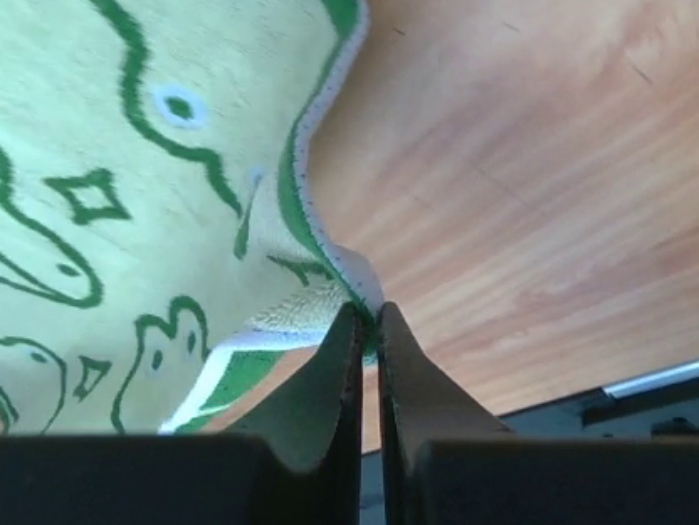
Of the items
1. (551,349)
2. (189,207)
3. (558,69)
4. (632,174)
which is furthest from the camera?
(551,349)

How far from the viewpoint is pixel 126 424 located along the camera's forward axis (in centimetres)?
46.7

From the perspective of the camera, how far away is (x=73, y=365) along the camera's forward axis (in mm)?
453

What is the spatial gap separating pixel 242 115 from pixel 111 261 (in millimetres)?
140

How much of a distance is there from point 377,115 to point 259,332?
0.08m

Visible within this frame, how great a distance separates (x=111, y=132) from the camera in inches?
10.04

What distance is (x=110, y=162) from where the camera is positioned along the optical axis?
0.884 ft

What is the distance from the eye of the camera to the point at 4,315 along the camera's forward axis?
41.3cm

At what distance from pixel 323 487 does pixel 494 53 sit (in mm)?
169

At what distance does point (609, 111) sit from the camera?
19.4cm

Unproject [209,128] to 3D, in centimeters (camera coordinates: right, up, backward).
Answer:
(-5.2, 4.9, -24.0)

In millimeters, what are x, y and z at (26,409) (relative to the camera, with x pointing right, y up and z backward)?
(-261, -119, -542)

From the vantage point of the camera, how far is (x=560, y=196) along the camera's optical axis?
22.6cm

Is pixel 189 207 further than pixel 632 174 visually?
Yes

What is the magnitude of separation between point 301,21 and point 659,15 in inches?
4.00

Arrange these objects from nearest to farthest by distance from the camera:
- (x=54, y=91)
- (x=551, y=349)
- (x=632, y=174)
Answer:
(x=632, y=174) → (x=54, y=91) → (x=551, y=349)

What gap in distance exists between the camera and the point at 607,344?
0.955 ft

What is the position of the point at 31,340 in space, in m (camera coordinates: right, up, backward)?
(-0.208, -0.051, -0.435)

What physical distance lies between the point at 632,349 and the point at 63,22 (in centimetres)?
26.4

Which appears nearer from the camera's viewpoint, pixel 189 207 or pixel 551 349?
pixel 189 207

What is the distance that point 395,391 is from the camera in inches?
3.66

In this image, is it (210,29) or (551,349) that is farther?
(551,349)

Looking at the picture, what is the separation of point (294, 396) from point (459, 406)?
0.074ft
